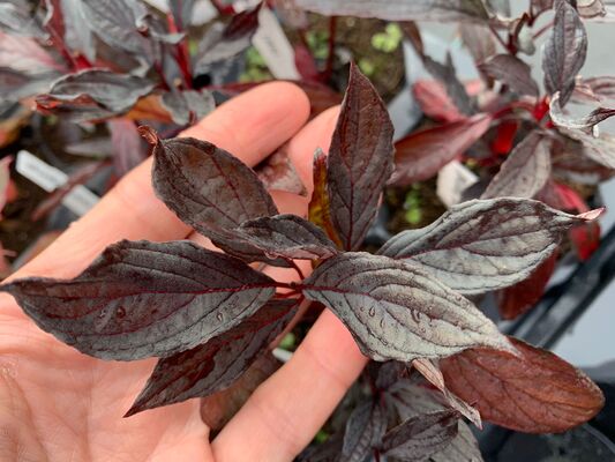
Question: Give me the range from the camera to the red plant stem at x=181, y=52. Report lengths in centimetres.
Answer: ~36.9cm

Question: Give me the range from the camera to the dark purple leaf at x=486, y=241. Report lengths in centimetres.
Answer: ~26.7cm

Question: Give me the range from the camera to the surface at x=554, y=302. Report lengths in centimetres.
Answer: ~38.0cm

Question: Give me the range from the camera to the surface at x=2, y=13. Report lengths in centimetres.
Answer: ~35.4cm

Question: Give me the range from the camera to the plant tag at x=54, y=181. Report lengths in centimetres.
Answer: ~43.8cm

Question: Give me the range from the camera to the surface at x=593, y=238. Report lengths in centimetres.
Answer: ~37.6cm

